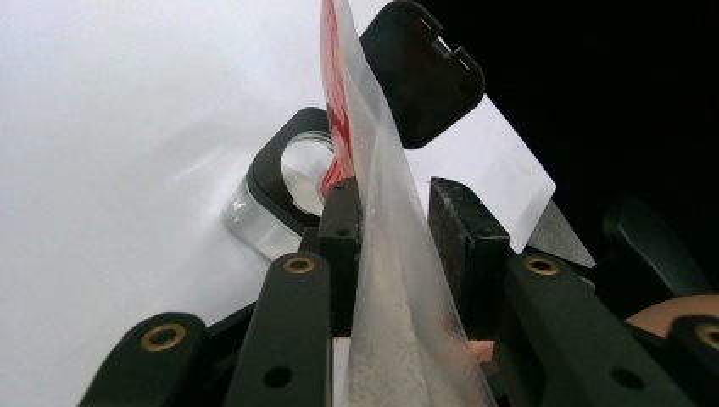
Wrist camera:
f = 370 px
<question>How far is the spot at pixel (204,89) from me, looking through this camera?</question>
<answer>Maybe 0.286 metres.</answer>
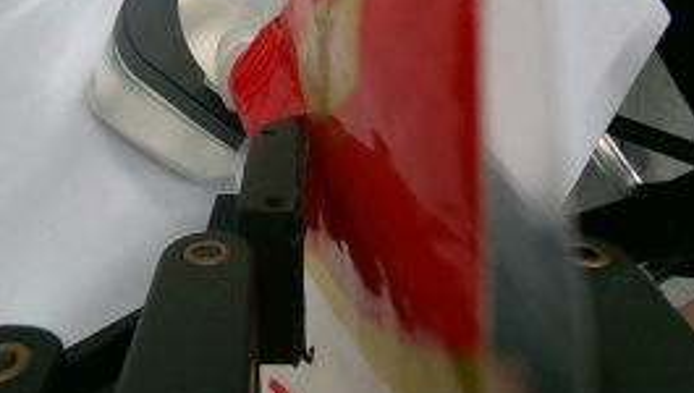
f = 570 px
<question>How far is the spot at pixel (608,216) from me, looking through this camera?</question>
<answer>Maybe 0.500 metres.</answer>
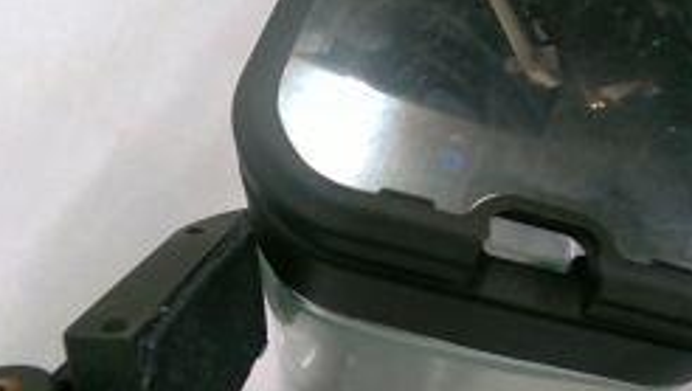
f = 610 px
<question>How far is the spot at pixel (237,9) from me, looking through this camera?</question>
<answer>Maybe 0.205 metres.</answer>
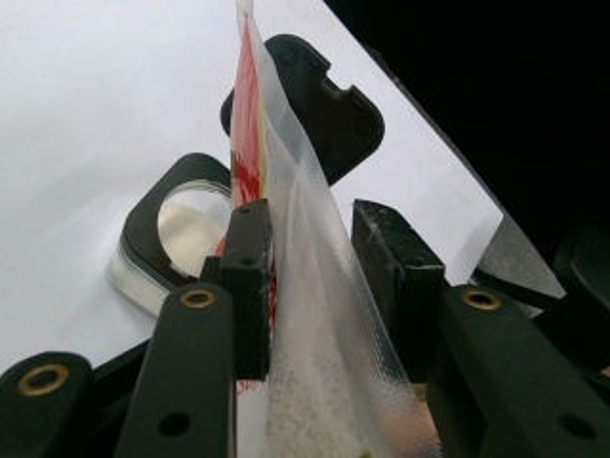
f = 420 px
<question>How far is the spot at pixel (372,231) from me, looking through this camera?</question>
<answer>Maybe 0.096 metres.</answer>
